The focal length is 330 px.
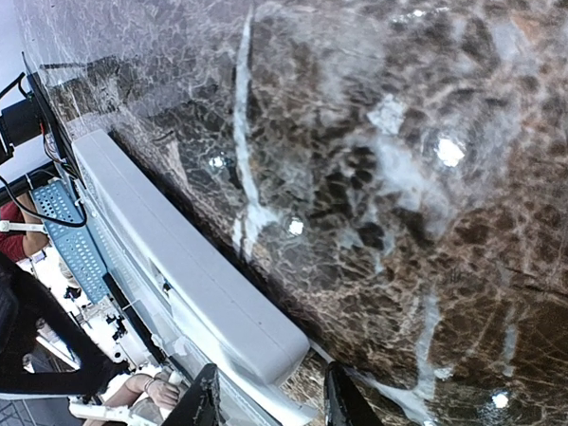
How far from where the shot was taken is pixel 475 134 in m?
0.04

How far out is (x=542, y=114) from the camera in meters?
0.03

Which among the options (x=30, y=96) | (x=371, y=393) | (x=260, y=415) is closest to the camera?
(x=371, y=393)

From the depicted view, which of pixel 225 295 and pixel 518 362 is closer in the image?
pixel 518 362

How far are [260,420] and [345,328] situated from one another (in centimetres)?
21.6

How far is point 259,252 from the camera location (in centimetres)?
9.2

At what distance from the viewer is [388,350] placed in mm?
70

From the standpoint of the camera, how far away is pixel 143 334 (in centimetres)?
77.5

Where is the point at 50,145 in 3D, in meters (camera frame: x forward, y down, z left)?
(0.370, -0.096, 0.329)

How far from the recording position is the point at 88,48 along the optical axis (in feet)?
0.40

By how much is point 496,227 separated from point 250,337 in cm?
7.1

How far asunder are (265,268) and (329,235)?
3.3 cm

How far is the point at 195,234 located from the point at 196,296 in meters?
0.02

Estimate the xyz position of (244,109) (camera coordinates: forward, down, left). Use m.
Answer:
(0.066, -0.022, 0.008)

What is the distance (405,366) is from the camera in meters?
0.07

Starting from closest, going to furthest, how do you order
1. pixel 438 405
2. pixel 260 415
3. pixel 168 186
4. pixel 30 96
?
pixel 438 405 → pixel 168 186 → pixel 260 415 → pixel 30 96

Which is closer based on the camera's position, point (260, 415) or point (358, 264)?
point (358, 264)

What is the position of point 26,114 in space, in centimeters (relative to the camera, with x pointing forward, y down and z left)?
(34.8, -14.2, 36.9)

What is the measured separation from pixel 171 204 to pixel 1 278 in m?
0.07

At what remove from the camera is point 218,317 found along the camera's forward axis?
0.297 feet

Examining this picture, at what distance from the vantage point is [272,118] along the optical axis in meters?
0.06

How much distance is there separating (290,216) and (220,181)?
0.085ft
